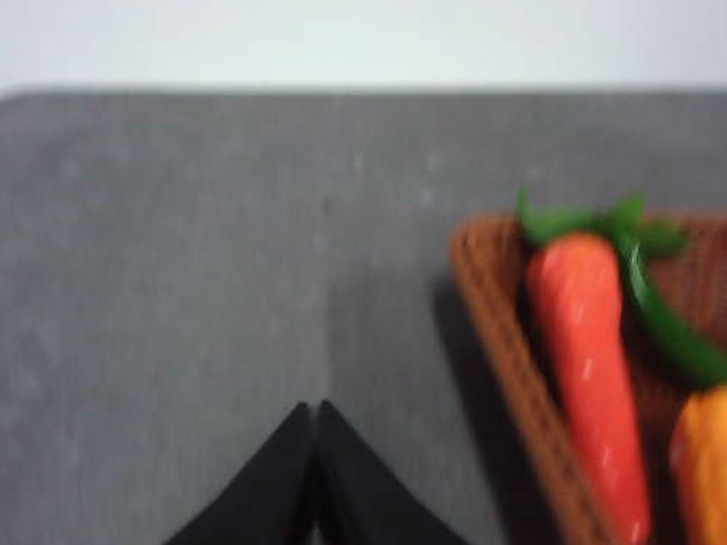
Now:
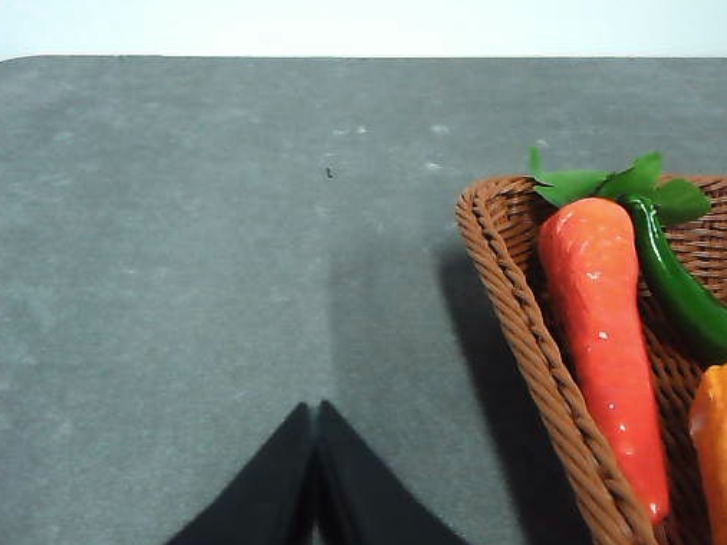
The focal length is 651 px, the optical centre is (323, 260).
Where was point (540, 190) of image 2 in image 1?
[529, 229]
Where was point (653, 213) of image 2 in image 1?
[637, 248]
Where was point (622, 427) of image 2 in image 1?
[603, 460]
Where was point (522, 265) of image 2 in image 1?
[511, 301]
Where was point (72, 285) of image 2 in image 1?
[78, 317]
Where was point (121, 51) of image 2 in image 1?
[126, 83]
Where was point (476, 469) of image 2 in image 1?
[466, 498]
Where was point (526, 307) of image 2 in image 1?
[512, 342]
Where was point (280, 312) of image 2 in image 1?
[279, 343]
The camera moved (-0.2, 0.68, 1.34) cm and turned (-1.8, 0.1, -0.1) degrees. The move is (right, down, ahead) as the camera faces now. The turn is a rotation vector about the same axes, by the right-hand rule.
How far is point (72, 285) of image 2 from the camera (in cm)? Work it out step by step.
In image 1: (78, 317)
Lens distortion: small
Corrected for the turn = (78, 317) rotated by (1.8, -0.1, 0.1) degrees = (77, 296)
Disparity in y = 296 − 285 = 11 px
Pixels from centre = 296 − 260 = 36 px
Depth = (focal length × move down − pixels from centre × move ahead) ÷ disparity = (651 × 0.68 − 36 × 1.34) ÷ 11 = (442.68 − 48.24) ÷ 11 = 394.44 ÷ 11 = 35.9 cm
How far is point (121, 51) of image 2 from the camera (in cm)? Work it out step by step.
In image 1: (126, 83)
Lens distortion: small
Corrected for the turn = (126, 83) rotated by (1.8, -0.1, 0.1) degrees = (123, 60)
Disparity in y = 60 − 51 = 9 px, too small to triangulate
Depth ≈ 70.4 cm
